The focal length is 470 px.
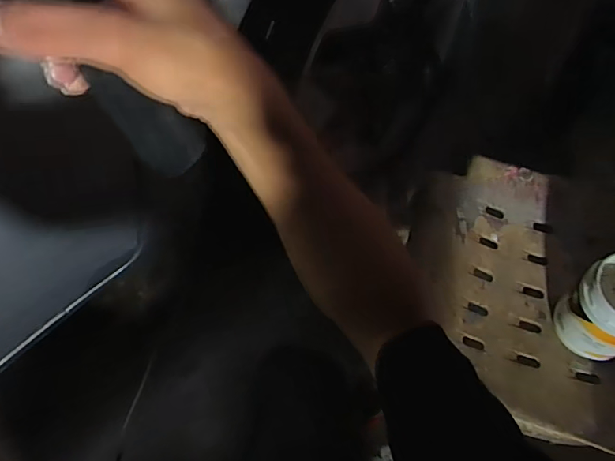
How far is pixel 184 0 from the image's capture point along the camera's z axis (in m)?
0.221

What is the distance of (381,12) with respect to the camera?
765 mm

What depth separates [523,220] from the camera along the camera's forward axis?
2.288ft

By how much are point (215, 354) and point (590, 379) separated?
667 millimetres

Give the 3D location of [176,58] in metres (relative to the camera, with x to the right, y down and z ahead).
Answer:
(-0.061, -0.081, 0.225)

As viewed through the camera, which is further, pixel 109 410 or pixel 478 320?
pixel 109 410

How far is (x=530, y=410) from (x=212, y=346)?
2.000 feet

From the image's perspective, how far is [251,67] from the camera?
246mm

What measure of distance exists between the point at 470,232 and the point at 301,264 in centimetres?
40.8

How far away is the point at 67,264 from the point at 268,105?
489 millimetres

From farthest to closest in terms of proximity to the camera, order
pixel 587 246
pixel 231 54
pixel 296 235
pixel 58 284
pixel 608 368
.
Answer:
pixel 587 246 > pixel 58 284 > pixel 608 368 > pixel 296 235 > pixel 231 54

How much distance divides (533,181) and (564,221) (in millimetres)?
139

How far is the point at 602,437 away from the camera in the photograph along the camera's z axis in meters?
0.529

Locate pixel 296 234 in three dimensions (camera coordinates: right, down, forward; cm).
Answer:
(-0.7, 0.3, 33.0)

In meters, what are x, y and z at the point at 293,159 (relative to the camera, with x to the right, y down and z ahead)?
(-0.008, -0.042, 0.283)

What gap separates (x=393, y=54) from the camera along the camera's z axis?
0.911 meters

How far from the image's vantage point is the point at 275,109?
261 mm

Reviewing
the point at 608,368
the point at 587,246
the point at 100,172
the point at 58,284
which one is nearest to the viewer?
the point at 100,172

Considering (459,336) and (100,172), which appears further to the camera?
(459,336)

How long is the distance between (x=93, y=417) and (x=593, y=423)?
86.0 centimetres

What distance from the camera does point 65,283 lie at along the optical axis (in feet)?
2.168

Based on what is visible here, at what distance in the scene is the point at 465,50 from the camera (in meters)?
1.032
